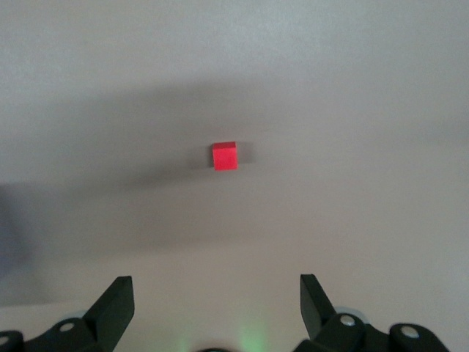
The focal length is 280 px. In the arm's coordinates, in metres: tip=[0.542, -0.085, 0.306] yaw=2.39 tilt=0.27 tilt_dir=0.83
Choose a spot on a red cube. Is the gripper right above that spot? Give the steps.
Red cube: at (226, 156)
Where the gripper would land: (226, 145)
Gap right in the image ~ -0.001 m
Gap up in the image ~ -0.013 m
Image right, in the arm's axes = (cos(yaw), sin(yaw)) = (cos(2.39), sin(2.39)) = (-0.731, 0.683)
Image up, in the arm's axes = (-sin(yaw), cos(yaw)) = (-0.683, -0.731)
Move = gap right * image right + gap up * image up = -0.001 * (-0.731, 0.683) + (-0.013) * (-0.683, -0.731) = (0.010, 0.009) m
Target = tip + move = (0.542, -0.085) + (0.010, 0.009) = (0.552, -0.076) m
Distance to move = sqrt(0.010**2 + 0.009**2) = 0.013 m
Lined up (within 0.02 m)? 0.013 < 0.02, so yes
